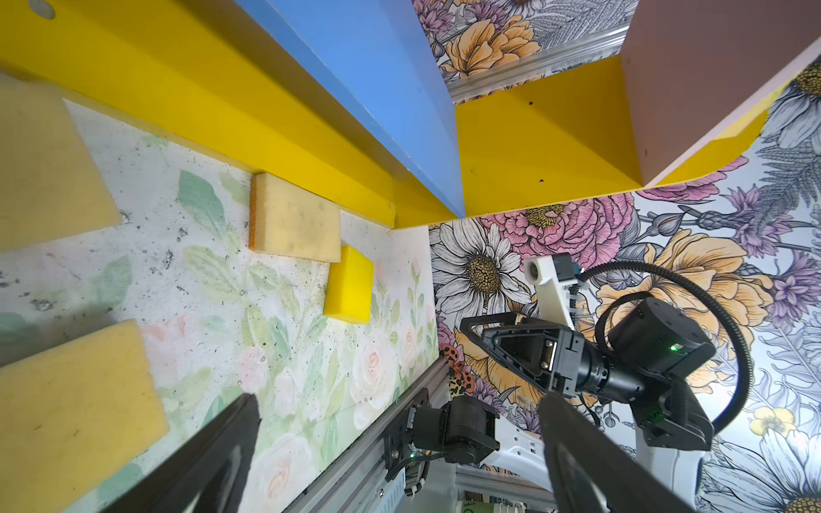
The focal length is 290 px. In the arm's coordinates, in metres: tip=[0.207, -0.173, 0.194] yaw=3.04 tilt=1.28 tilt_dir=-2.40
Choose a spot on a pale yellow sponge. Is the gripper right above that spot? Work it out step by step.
Pale yellow sponge: at (81, 407)
Where the gripper would land: (120, 391)
Error right in the image ≈ -0.015 m
Error up in the image ≈ -0.006 m
Image right, in the arm's axes = (cos(yaw), sin(yaw)) = (cos(3.04), sin(3.04)) = (-0.995, 0.101)
Image up, in the arm's axes = (-sin(yaw), cos(yaw)) = (-0.101, -0.995)
Move = error right · image right + error up · image up = -0.015 · (-0.995, 0.101) + (-0.006) · (-0.101, -0.995) = (0.016, 0.004) m
Target = tip + move = (0.207, -0.173) + (0.016, 0.004) = (0.223, -0.169) m
Distance to move = √(0.016² + 0.004²) = 0.016 m
Lined up (within 0.02 m)? 0.016 < 0.02, so yes
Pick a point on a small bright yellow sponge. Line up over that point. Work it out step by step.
Small bright yellow sponge: at (346, 296)
Where the gripper would land: (120, 391)
Error right in the image ≈ 0.204 m
Error up in the image ≈ 0.081 m
Image right, in the arm's axes = (cos(yaw), sin(yaw)) = (cos(3.04), sin(3.04)) = (-0.995, 0.101)
Image up, in the arm's axes = (-sin(yaw), cos(yaw)) = (-0.101, -0.995)
Move = error right · image right + error up · image up = 0.204 · (-0.995, 0.101) + 0.081 · (-0.101, -0.995) = (-0.211, -0.060) m
Target = tip + move = (0.207, -0.173) + (-0.211, -0.060) = (-0.004, -0.233) m
Distance to move = √((-0.211)² + (-0.060)²) = 0.219 m
Lined up to begin with (within 0.02 m)? 0.219 ≥ 0.02, so no
